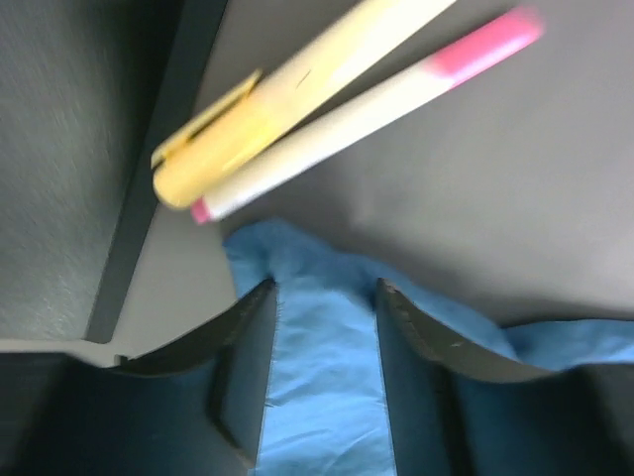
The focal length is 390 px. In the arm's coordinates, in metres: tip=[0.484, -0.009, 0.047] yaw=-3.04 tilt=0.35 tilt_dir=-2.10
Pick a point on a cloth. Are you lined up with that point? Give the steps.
Cloth: pixel (327, 425)
Where the gripper would land: (322, 281)
Offset right in the picture ≈ 0.003 m
Offset up in the picture ≈ -0.123 m
Picture right, in the arm's axes = (cos(yaw), sin(yaw)) = (cos(-3.04), sin(-3.04)) = (-0.995, -0.101)
Picture up, in the arm's axes = (-sin(yaw), cos(yaw)) = (0.101, -0.995)
Move = offset right · picture right + offset up · picture up = 0.003 · (-0.995, -0.101) + (-0.123) · (0.101, -0.995) = (-0.015, 0.122) m
Target = tip + move = (0.484, -0.009) + (-0.015, 0.122) = (0.469, 0.113) m
Length of the move = √((-0.015)² + 0.122²) = 0.123 m
Lined up (within 0.02 m)? 0.123 ≥ 0.02, so no
